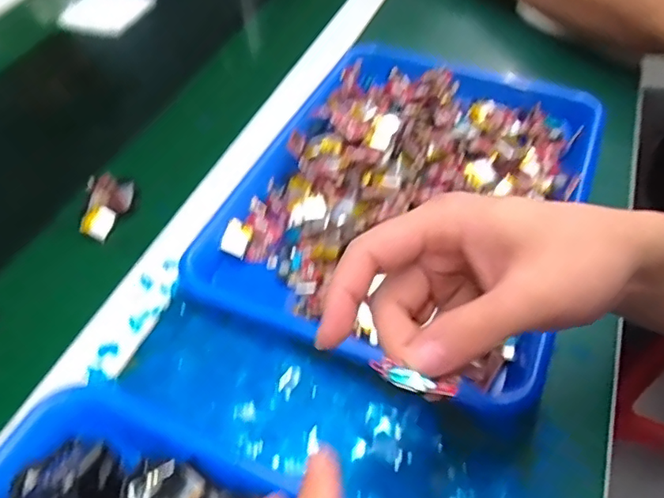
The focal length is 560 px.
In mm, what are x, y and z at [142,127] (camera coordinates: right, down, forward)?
(-579, -371, 1692)

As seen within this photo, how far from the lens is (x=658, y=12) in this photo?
517mm

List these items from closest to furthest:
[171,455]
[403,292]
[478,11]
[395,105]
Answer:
[403,292], [171,455], [395,105], [478,11]

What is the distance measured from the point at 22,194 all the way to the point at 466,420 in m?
0.86

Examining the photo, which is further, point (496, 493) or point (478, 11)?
point (478, 11)

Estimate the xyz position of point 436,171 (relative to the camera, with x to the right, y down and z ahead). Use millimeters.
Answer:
(76, -56, 403)

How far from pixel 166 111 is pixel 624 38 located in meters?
1.38

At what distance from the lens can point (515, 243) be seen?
0.742 ft

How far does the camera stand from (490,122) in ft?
1.59

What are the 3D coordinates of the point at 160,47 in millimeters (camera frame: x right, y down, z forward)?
(-557, -657, 1801)

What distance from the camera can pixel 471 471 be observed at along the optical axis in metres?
0.32

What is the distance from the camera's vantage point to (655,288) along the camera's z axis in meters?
0.26

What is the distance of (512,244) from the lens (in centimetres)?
22.7

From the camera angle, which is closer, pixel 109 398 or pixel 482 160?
pixel 109 398

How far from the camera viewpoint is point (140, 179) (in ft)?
5.50

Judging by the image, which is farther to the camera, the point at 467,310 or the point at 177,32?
the point at 177,32

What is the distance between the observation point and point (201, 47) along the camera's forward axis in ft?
5.45

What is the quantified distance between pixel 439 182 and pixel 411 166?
1.13 inches

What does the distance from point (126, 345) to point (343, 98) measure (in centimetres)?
29.6

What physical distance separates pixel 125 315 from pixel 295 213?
144mm

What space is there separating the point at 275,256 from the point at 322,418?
0.13 metres

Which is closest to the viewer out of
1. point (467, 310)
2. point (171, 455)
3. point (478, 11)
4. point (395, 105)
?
point (467, 310)

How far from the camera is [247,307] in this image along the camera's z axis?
0.37 m
